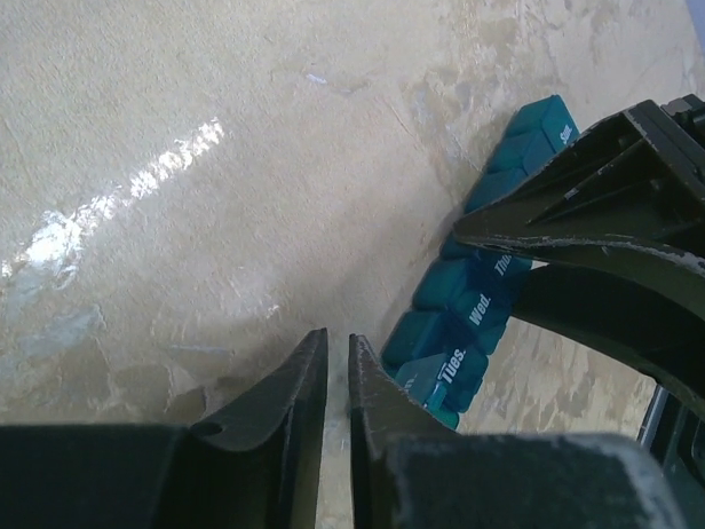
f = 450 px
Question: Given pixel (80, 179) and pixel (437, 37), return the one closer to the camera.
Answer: The nearer one is pixel (80, 179).

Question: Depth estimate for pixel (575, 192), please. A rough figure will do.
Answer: Depth: 160 mm.

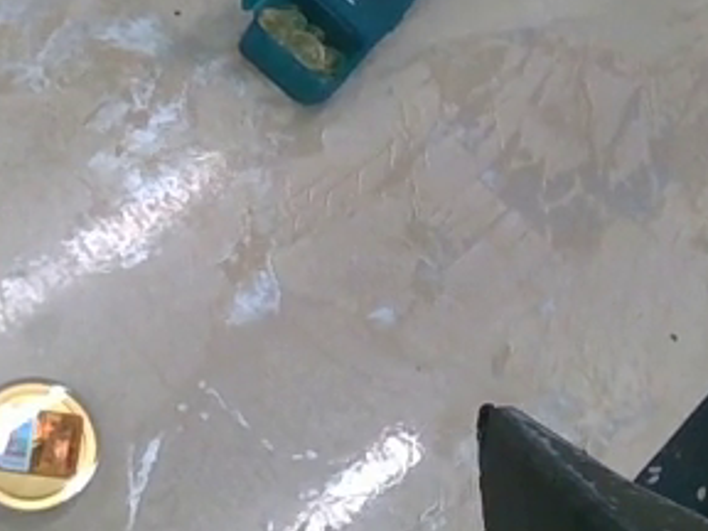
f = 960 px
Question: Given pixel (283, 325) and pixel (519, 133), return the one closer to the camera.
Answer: The nearer one is pixel (283, 325).

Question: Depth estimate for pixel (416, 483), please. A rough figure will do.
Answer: Depth: 331 mm.

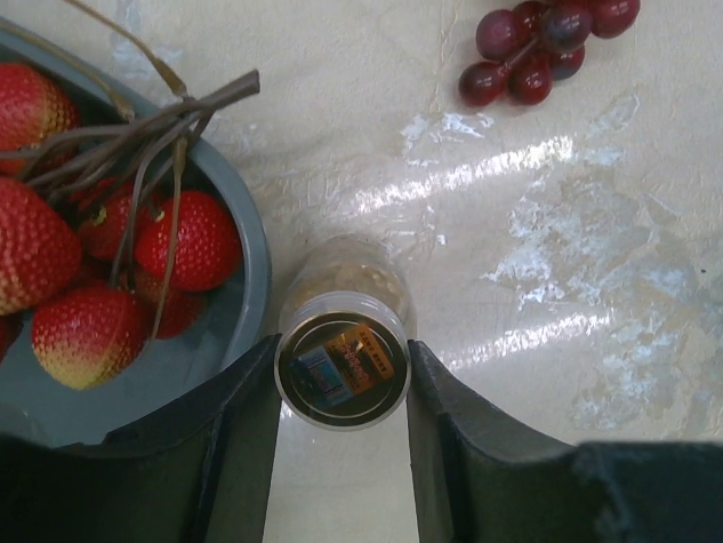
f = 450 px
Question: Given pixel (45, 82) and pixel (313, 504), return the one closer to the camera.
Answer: The nearer one is pixel (45, 82).

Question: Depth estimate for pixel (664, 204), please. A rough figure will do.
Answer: Depth: 221 mm.

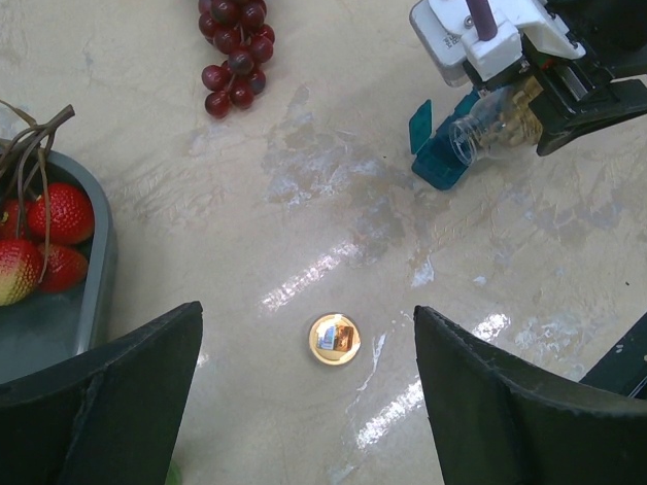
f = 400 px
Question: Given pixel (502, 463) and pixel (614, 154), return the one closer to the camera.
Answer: The nearer one is pixel (502, 463).

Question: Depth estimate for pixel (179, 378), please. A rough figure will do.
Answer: Depth: 124 mm.

